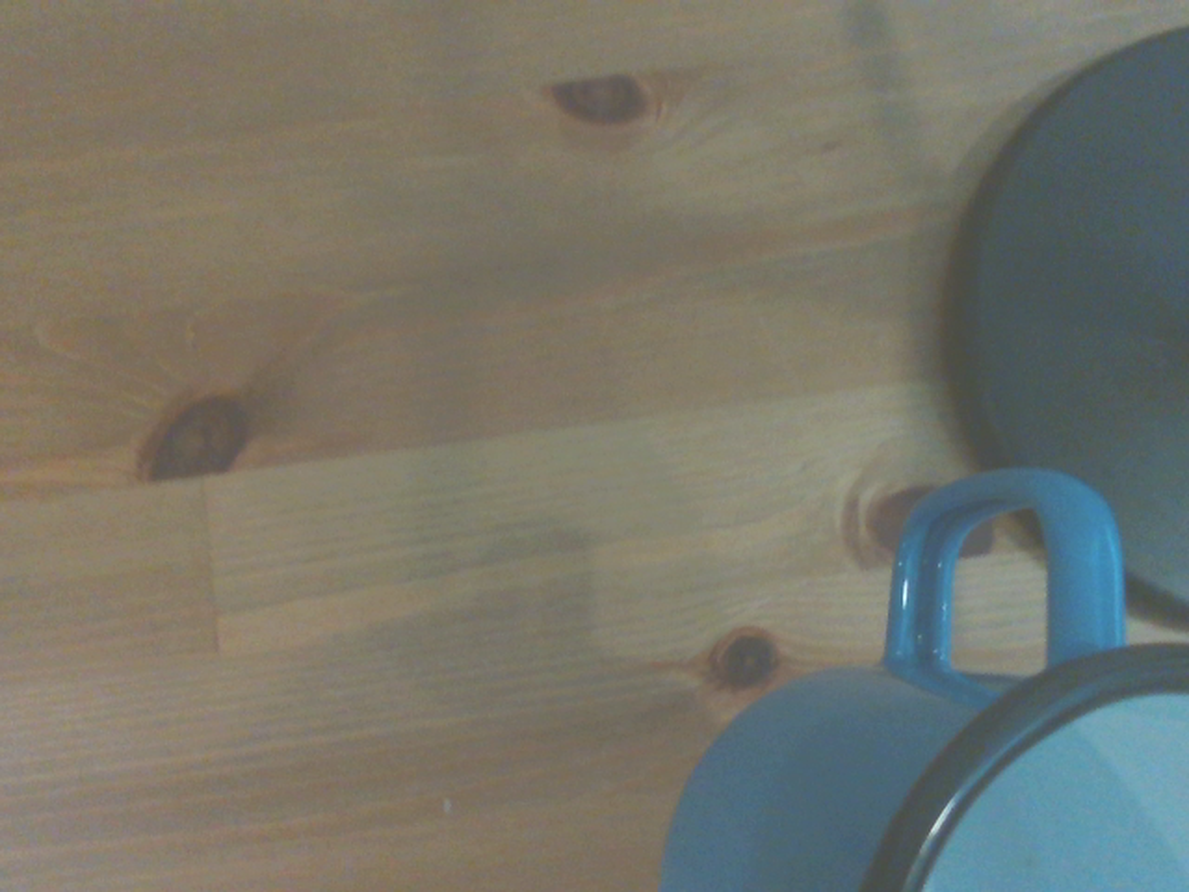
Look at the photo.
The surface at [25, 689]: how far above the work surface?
It's 0.000 m up.
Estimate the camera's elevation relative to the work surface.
The camera is at 0.293 m.
